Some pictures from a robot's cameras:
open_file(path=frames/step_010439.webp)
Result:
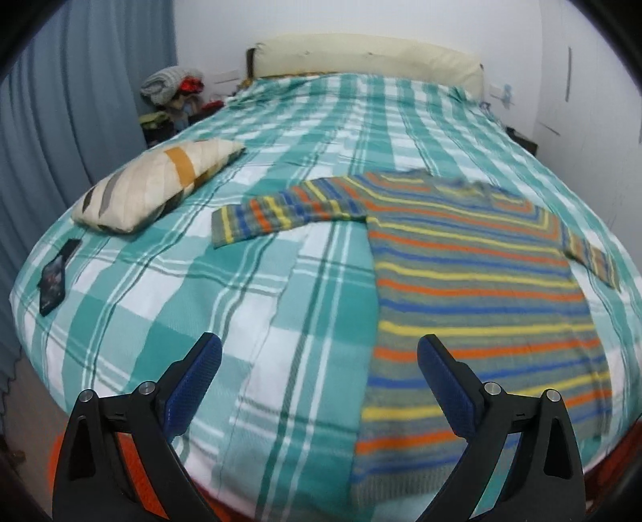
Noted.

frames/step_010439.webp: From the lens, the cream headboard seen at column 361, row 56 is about 46.1 in away.
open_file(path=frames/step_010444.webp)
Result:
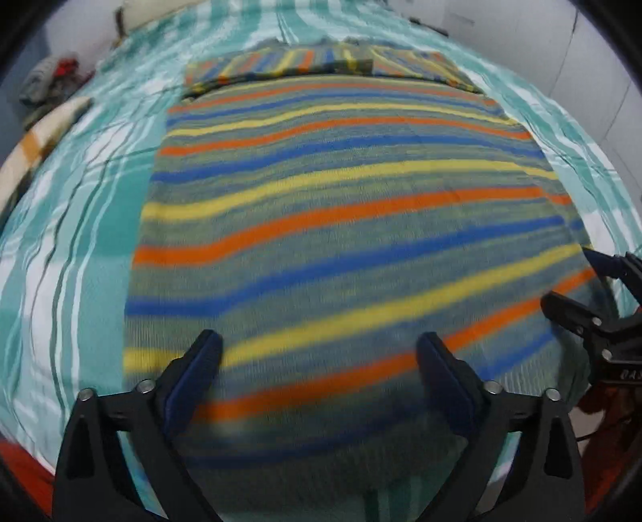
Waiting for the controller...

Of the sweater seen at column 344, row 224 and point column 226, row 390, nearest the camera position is point column 226, row 390.
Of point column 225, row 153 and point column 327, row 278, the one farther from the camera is point column 225, row 153.
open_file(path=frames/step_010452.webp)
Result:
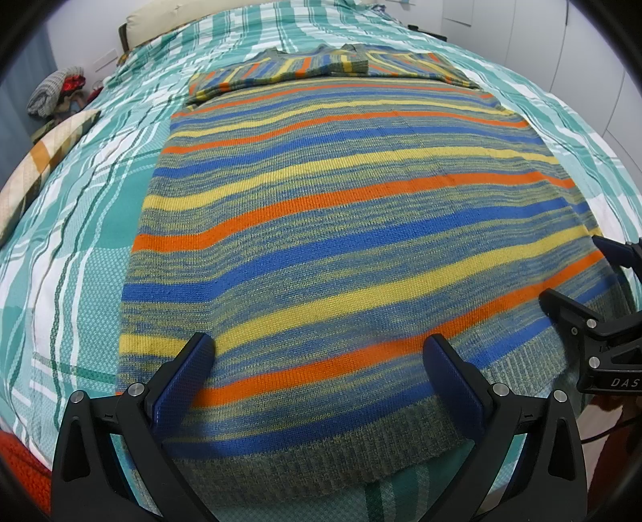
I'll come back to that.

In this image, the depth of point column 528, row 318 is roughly 3.4 in.
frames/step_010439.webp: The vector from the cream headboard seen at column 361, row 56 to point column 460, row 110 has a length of 28.4 in.
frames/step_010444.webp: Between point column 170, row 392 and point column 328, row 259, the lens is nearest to point column 170, row 392.
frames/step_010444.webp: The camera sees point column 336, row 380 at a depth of 3.4 in.
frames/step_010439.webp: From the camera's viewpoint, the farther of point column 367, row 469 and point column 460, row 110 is point column 460, row 110.
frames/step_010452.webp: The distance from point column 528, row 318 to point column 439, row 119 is 6.5 in.
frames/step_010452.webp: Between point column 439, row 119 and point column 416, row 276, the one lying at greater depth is point column 439, row 119.
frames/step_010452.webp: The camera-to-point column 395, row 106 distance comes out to 6.8 in.
